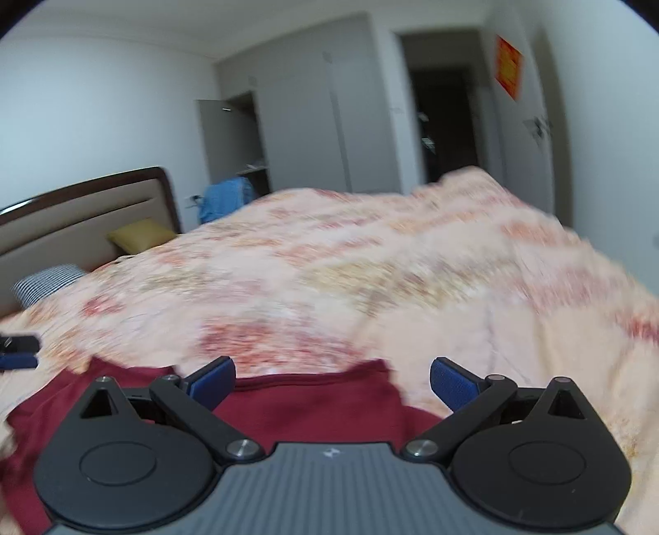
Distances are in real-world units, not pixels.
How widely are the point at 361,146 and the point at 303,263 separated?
236.2 cm

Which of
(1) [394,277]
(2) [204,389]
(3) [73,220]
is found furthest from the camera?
(3) [73,220]

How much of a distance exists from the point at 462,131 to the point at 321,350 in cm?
429.4

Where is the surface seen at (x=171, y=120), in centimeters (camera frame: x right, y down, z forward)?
(-148.8, -152.0, 225.9)

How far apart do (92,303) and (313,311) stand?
0.667m

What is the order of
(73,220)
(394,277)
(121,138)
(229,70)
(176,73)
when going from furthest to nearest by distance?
(229,70), (176,73), (121,138), (73,220), (394,277)

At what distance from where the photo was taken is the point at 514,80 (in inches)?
62.01

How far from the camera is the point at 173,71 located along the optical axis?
213.9 centimetres

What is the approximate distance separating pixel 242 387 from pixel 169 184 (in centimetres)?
237.5

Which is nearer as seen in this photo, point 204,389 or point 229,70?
point 204,389

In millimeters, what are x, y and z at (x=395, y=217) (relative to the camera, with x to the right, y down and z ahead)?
(190, -201, 887)

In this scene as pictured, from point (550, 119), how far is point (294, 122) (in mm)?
2370

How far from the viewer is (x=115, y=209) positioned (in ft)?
5.323

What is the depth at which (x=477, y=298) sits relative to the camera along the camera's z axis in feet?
1.109

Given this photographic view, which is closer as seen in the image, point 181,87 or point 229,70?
point 181,87

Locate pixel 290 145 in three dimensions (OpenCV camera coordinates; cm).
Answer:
(-40.6, -137.1, 279.7)

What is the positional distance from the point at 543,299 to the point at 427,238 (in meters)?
0.325

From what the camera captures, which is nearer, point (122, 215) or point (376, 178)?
point (122, 215)

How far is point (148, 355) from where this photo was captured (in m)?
0.373

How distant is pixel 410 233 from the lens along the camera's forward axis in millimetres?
677

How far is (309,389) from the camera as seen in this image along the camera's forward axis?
23.3cm

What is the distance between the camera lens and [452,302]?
0.353 metres

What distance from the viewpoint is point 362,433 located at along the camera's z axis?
0.630 ft
